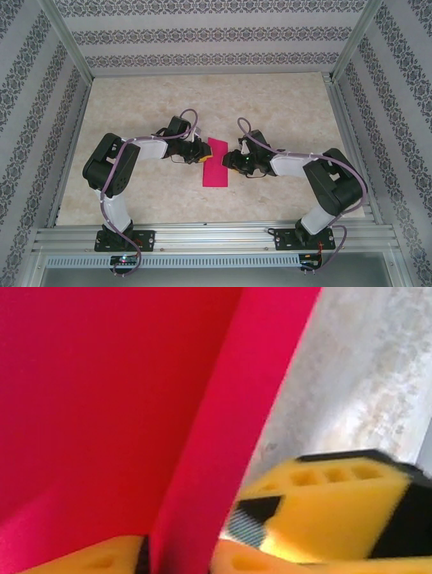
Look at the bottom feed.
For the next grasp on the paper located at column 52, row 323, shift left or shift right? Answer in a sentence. To grasp the paper located at column 52, row 323, the jaws have to slide left.
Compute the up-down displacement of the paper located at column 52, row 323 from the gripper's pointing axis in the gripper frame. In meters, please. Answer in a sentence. In the tool frame, the up-or-down offset from the tool line to the paper located at column 52, row 323 is 0.041 m up.
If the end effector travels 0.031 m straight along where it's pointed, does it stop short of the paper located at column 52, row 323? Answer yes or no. no
